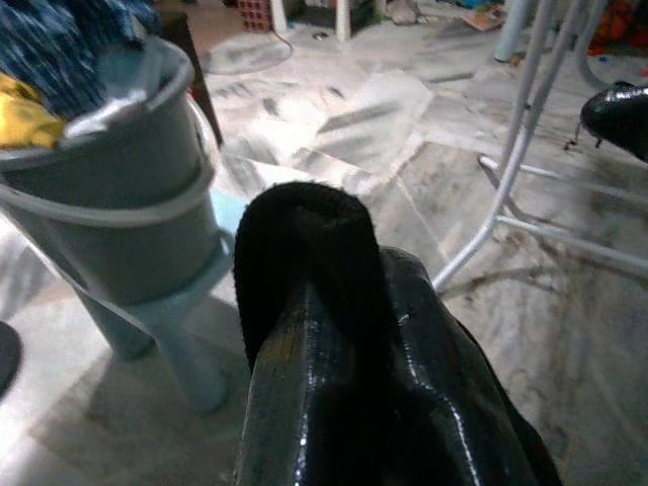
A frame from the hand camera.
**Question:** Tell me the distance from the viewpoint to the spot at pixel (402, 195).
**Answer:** Around 117.4 cm.

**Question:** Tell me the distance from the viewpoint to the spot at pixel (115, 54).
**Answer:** Around 42.5 cm.

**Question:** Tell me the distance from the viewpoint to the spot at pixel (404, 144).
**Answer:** Around 135.3 cm.

